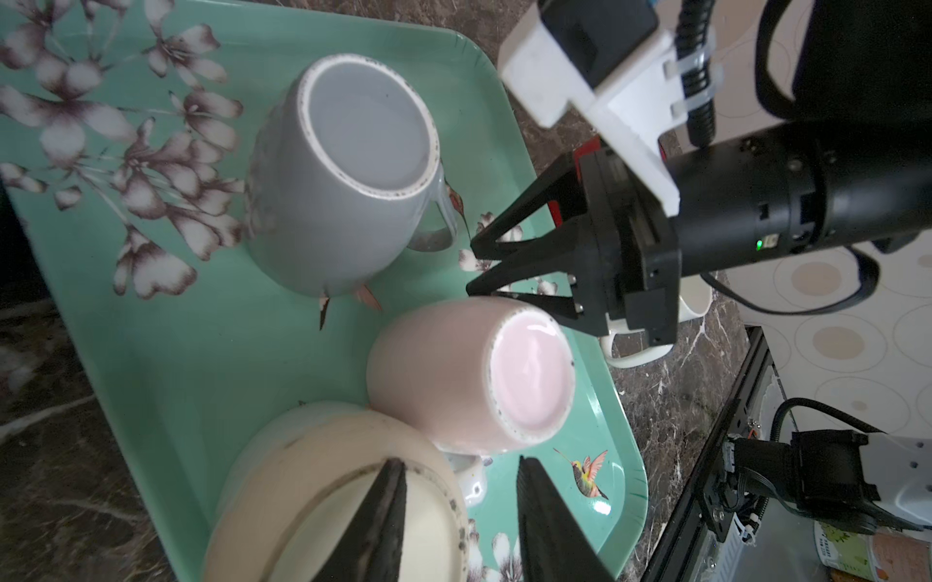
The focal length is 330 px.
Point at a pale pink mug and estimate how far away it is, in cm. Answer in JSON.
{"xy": [471, 372], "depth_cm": 13.0}
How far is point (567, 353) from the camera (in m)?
0.151
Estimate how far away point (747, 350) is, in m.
0.575
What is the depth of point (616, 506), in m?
0.306
